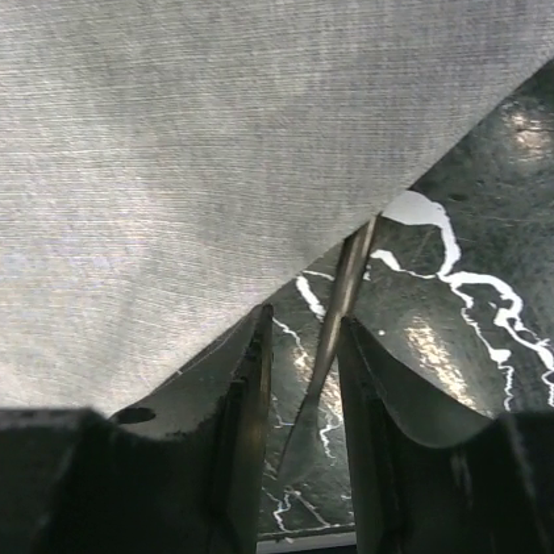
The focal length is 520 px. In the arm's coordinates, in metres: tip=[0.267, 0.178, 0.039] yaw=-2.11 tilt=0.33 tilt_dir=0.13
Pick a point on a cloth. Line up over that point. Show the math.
Cloth: pixel (265, 221)
Where the gripper would land: (322, 265)
Gap right in the image ≈ -0.017 m
Gap up in the image ≈ 0.019 m
Image right, in the arm's axes = (cos(yaw), sin(yaw)) = (cos(-2.11), sin(-2.11)) = (-0.513, -0.858)
Image up, in the arm's axes = (-sin(yaw), cos(yaw)) = (0.858, -0.513)
Move = gap right × image right + gap up × image up = -0.017 × (-0.513, -0.858) + 0.019 × (0.858, -0.513) = (0.025, 0.005) m
New position = tip + move = (0.267, 0.178) + (0.025, 0.005) = (0.292, 0.183) m
Length of the move = √(0.025² + 0.005²) = 0.025 m
Lined up to begin with (within 0.02 m)? 0.025 ≥ 0.02, so no
